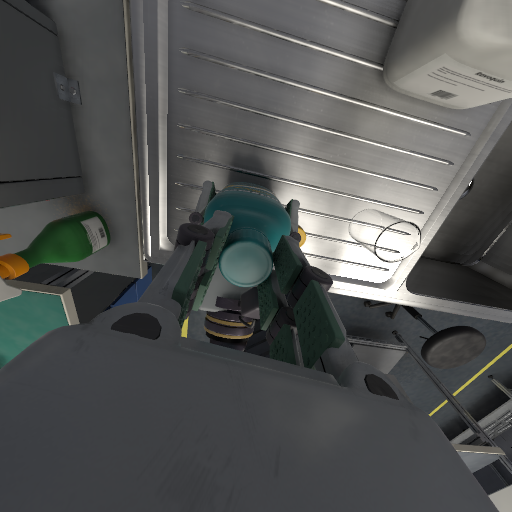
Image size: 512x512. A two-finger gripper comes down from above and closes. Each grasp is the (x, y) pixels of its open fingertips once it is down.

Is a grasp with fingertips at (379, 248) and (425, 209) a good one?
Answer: No

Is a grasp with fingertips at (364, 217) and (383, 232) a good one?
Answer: Yes

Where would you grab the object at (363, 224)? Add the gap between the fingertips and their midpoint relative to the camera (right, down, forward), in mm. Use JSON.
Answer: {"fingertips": [[357, 250], [393, 207]], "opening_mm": 84, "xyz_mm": [201, -44, 319]}

